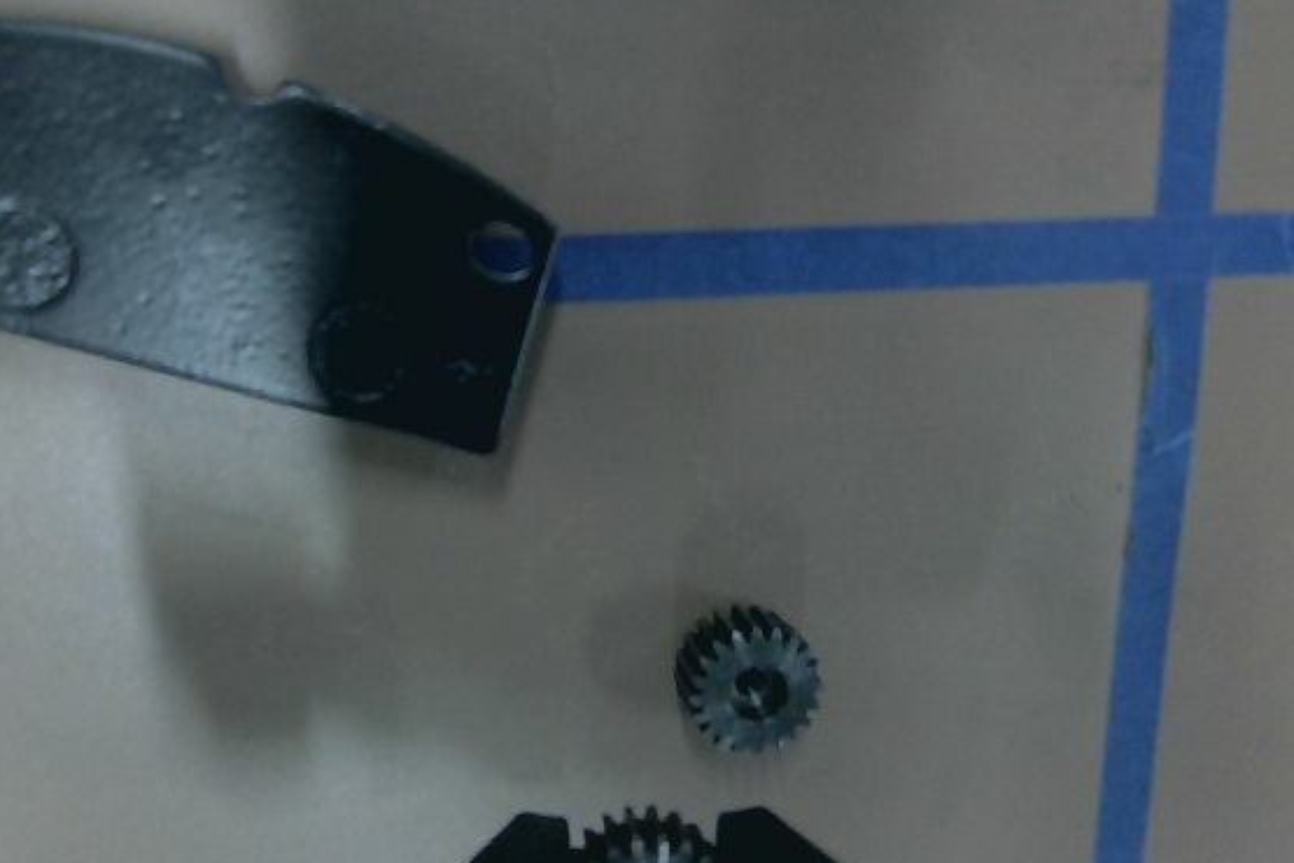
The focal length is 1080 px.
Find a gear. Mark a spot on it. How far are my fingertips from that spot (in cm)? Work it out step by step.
Where the fingertips would meet: at (638, 853), depth ≈ 16.0 cm
Gear: at (747, 670), depth ≈ 17.1 cm
Ahead = object depth − fingertip depth = 17.1 − 16.0 = 1.1 cm
Right of the fingertips ≈ 1.8 cm
Down from the fingertips ≈ -2.5 cm
Straight-line distance = √(ahead² + right² + down²) = √(1.1² + 1.8² + (-2.5)²) = 3.3 cm
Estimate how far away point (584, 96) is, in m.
0.16
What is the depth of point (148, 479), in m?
0.16
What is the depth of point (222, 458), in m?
0.16
